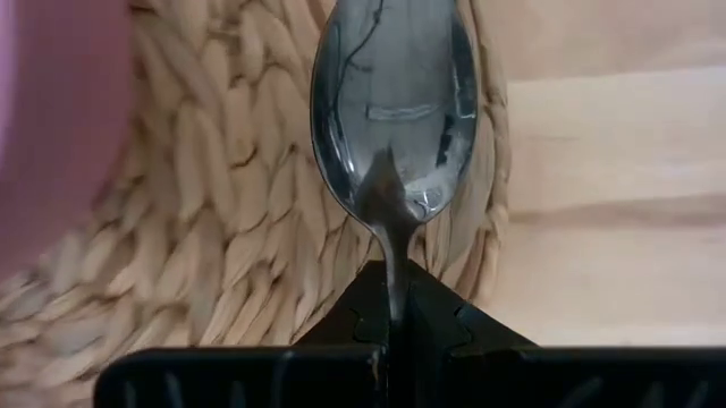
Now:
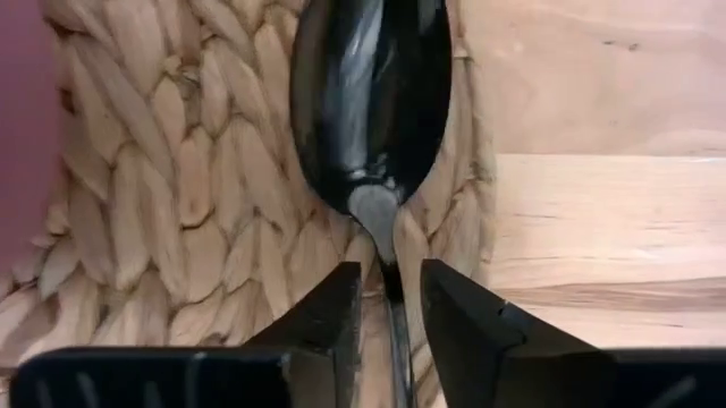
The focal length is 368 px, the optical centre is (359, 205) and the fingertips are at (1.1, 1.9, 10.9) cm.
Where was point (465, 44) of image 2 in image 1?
out of view
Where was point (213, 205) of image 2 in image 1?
[257, 145]
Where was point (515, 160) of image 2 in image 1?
[528, 87]
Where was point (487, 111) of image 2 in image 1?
[494, 40]
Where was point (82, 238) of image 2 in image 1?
[153, 180]
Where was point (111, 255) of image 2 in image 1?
[176, 193]
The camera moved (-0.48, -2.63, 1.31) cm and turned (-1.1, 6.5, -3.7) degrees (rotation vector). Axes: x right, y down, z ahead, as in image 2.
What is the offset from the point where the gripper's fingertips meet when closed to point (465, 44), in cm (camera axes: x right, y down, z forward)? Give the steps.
Match in image 1: out of view, so can't triangulate
Estimated depth ~ 11.3 cm
Right of the camera = (x - centre x) * depth / focal length = (465 - 359) * 11.3 / 368 = 3.3 cm
Down from the camera = (y - centre y) * depth / focal length = (44 - 205) * 11.3 / 368 = -4.9 cm
Offset = (right, down, depth) - fingertips = (3.3, -4.9, 11.3) - (1.1, 1.9, 10.9) = (2.2, -6.8, 0.4) cm
Between the fingers? no
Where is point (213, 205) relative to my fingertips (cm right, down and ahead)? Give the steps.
Match in image 1: (257, 145)
Lens distortion: small
Corrected for the turn = (257, 145) rotated by (1.1, -6.5, 3.7) degrees = (215, 127)
Parallax in y = 127 - 205 = -78 px
Pixels from centre = 127 - 205 = -78 px
Depth = (focal length * move down - pixels from centre * move ahead) / parallax = (368 * (-2.63) - (-78) * 1.31) / (-78) = (-967.84 - (-102.18)) / (-78) = -865.66 / (-78) = 11.1 cm
Right of the camera = (x - centre x) * depth / focal length = (213 - 359) * 11.1 / 368 = -4.4 cm
Down from the camera = (y - centre y) * depth / focal length = (205 - 205) * 11.1 / 368 = 0.0 cm
Offset = (right, down, depth) - fingertips = (-4.4, 0.0, 11.1) - (1.1, 1.9, 10.9) = (-5.5, -1.9, 0.2) cm
Between the fingers? no
